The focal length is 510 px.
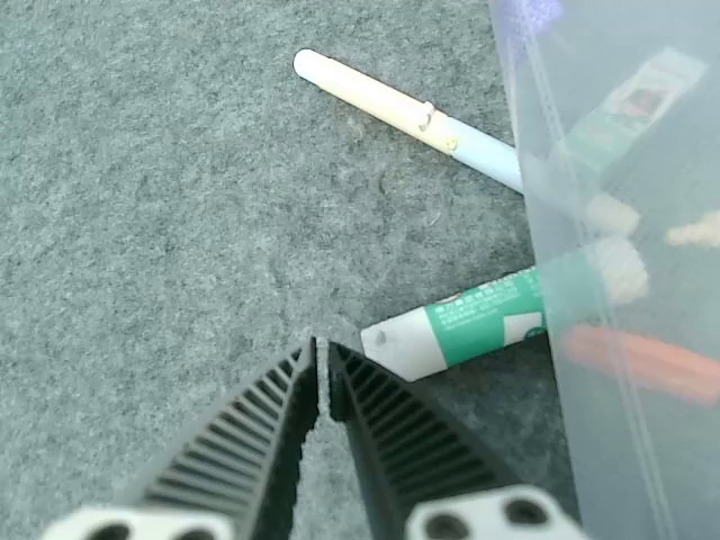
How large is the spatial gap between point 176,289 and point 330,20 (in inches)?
5.30

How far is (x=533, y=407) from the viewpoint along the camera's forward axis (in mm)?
153

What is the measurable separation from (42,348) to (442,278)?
6.25 inches

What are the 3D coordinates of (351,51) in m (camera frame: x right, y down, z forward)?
(-0.003, -0.094, 0.217)

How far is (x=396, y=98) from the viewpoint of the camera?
192 millimetres

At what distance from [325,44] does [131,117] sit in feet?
0.311

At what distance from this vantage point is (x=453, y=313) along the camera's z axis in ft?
0.493

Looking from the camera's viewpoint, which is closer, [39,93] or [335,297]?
[335,297]

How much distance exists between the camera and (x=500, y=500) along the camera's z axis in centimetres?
7.4

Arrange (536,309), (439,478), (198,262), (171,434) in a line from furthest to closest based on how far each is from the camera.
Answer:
(198,262)
(171,434)
(536,309)
(439,478)

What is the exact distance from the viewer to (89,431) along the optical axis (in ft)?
0.606

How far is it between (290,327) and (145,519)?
110 mm

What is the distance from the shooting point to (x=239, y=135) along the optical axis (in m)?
0.216

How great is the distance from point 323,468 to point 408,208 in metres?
0.094

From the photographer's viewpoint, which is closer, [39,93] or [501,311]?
[501,311]

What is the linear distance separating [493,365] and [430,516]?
0.095 m

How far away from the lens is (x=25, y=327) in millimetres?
207

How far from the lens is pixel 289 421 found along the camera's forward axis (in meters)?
0.101

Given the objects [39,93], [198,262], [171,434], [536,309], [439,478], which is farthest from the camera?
[39,93]

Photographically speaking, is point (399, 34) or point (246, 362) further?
point (399, 34)

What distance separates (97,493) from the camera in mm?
176

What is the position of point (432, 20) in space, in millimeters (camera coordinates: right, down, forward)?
(31, -104, 213)

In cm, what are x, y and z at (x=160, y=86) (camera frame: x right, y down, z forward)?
(-9.1, -8.6, 23.6)
